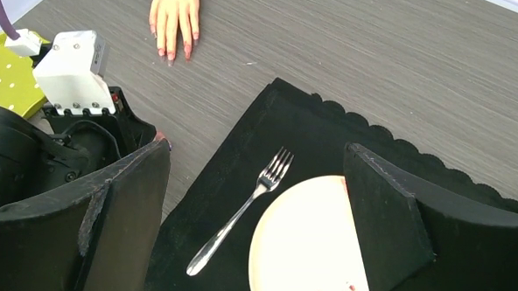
Where's the black scallop-edged placemat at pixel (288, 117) relative to the claw, left or right?
Answer: Right.
Current distance from fingertips to the round cream plate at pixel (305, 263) in m?
Answer: 0.305 meters.
Forward distance along the approach axis, fingertips to the silver metal fork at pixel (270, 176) in m?
Answer: 0.144 meters.
Ignoring left-right and up-down, how far ahead of the fingers along the gripper's axis is the black scallop-edged placemat in m?
Answer: 0.228 meters.
How big is the sideways gap from the hand to the silver metal fork, and which way in m?
Answer: 0.015 meters to the right.
